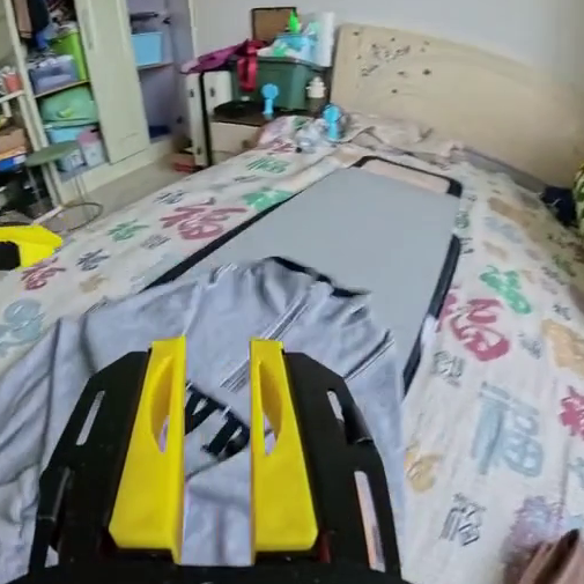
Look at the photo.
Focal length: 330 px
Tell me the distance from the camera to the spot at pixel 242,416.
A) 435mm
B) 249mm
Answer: A) 435mm
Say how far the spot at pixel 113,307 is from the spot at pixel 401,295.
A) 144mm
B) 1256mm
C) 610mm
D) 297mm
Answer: C) 610mm
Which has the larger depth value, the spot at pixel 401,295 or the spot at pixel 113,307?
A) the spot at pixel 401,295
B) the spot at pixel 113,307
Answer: A) the spot at pixel 401,295
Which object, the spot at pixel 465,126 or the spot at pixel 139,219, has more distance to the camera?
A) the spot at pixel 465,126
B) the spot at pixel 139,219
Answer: A) the spot at pixel 465,126
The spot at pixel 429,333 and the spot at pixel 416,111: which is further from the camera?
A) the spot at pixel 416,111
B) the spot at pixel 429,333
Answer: A) the spot at pixel 416,111
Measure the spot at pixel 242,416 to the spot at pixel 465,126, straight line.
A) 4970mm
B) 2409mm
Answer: B) 2409mm
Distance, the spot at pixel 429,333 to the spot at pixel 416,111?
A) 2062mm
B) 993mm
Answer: A) 2062mm
